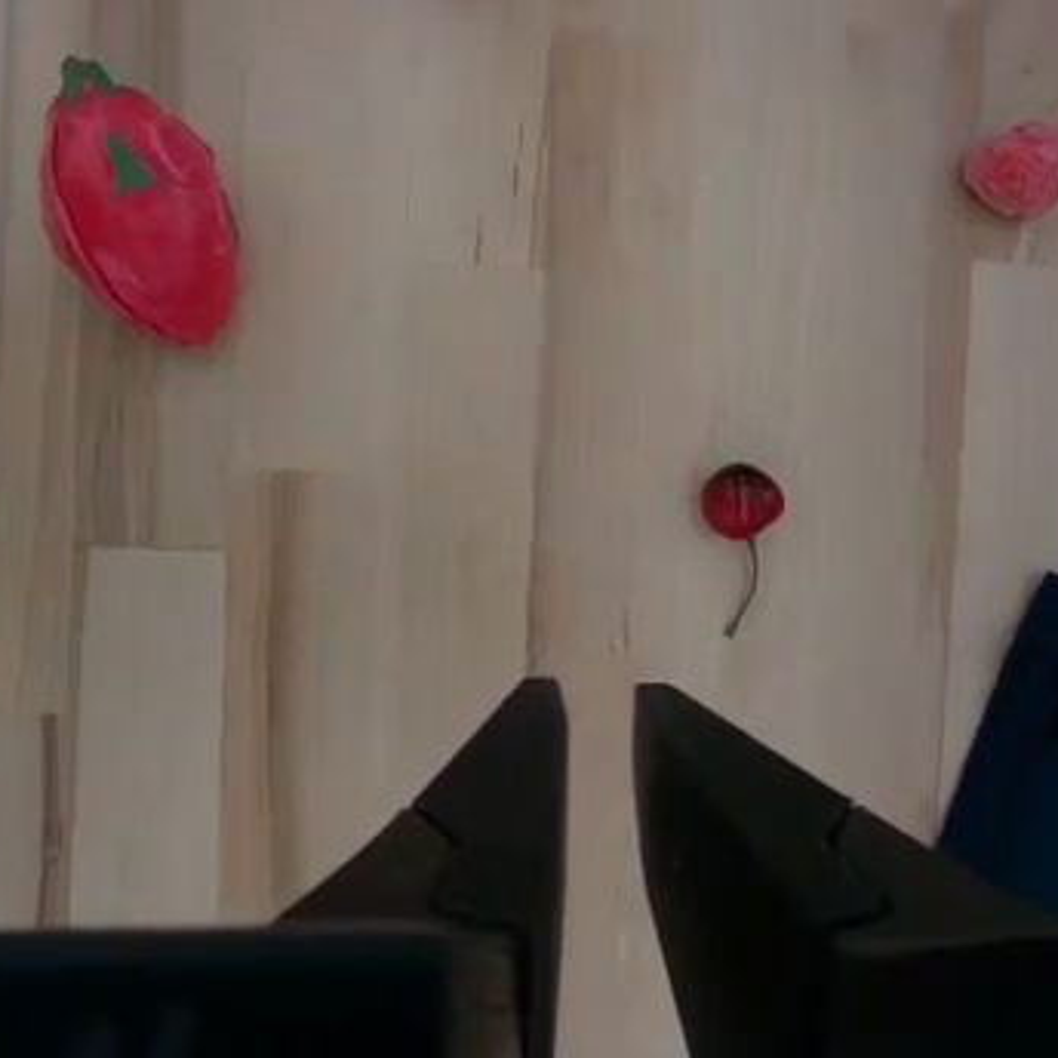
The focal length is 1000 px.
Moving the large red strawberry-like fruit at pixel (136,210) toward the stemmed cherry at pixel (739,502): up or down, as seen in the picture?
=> down
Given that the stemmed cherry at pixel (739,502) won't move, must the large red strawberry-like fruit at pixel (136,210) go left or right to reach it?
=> right
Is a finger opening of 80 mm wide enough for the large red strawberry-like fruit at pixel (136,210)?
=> yes
